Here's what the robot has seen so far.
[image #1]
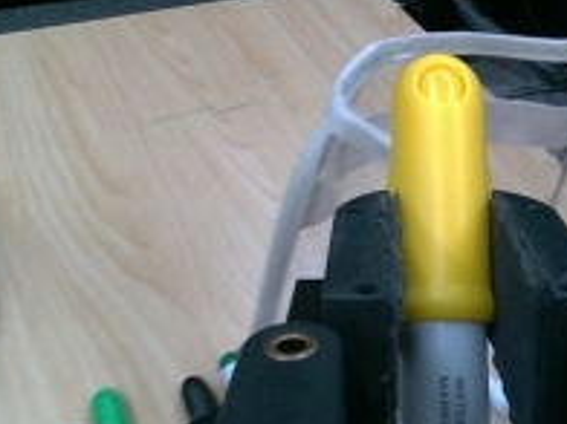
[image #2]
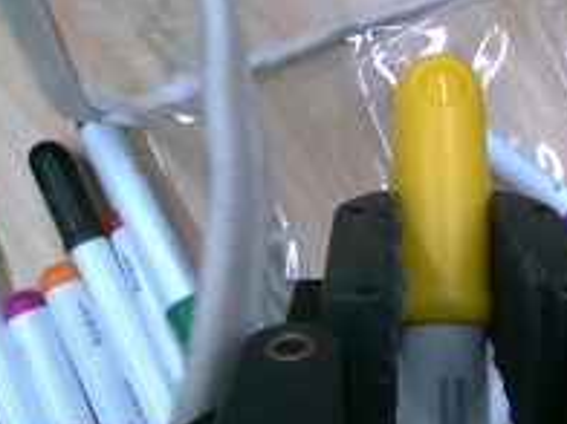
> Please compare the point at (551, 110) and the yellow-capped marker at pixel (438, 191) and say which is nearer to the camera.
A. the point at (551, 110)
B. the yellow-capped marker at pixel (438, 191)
B.
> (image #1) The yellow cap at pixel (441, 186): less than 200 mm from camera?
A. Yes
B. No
A.
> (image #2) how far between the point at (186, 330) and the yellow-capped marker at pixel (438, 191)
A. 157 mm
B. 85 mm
A.
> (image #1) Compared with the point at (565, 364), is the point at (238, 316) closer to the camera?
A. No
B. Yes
A.
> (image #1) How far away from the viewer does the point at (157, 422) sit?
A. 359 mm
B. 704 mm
A.
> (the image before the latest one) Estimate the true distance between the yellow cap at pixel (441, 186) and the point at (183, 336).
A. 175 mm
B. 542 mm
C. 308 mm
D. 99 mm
C.
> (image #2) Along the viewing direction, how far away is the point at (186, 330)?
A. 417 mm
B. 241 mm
B.
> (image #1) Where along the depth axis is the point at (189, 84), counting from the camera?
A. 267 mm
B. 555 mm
B.
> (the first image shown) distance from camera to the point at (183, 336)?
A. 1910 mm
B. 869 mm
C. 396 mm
C.
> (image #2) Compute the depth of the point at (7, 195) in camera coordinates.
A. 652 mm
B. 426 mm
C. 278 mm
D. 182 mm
C.
